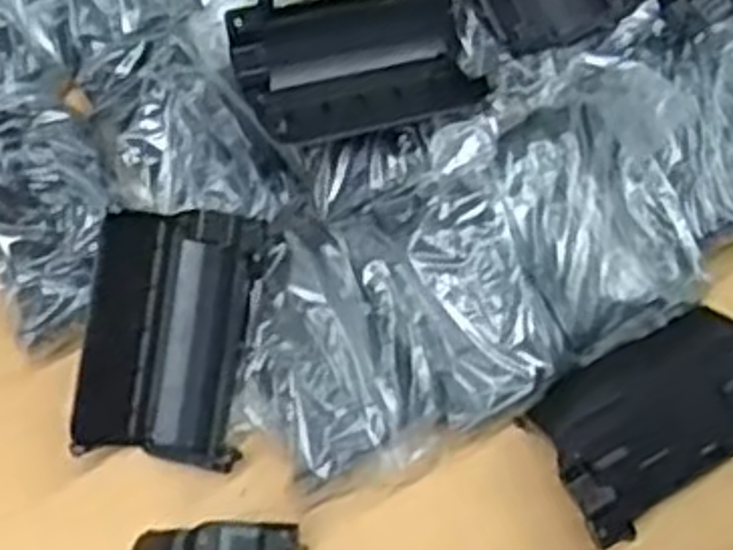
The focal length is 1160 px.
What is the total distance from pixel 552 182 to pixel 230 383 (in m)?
0.111

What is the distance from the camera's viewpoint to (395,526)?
1.111ft

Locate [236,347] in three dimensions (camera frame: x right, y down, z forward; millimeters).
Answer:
(-37, 21, 338)

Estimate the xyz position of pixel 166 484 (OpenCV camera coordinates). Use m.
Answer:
(-0.057, 0.060, 0.339)

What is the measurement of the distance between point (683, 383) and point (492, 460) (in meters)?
0.059

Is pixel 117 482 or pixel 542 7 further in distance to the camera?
pixel 542 7

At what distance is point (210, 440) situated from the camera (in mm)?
338

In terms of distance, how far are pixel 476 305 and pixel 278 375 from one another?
60 millimetres

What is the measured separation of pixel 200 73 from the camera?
354 mm

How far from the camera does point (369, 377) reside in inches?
12.92

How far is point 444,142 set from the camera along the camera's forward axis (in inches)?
13.92

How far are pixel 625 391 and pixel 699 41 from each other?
0.118 m

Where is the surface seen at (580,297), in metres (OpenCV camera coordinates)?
(0.063, 0.006, 0.342)

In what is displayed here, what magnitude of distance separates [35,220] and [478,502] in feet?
0.499

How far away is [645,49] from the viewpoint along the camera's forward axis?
1.195 ft

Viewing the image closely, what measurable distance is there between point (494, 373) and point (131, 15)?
0.516 ft

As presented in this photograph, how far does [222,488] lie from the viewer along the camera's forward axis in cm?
34.0

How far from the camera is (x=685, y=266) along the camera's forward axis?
34.6 cm

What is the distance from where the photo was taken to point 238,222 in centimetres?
33.7
